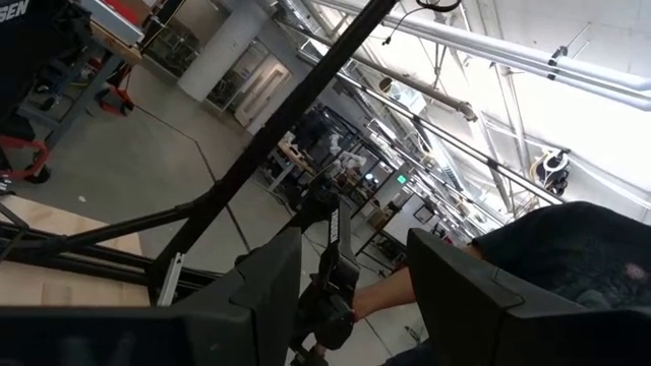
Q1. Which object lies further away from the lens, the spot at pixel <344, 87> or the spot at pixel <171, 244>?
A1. The spot at pixel <344, 87>.

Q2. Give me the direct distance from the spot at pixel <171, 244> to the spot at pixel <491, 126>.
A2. ~4.74 metres.

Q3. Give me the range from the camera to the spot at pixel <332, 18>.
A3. ~5.45 metres.

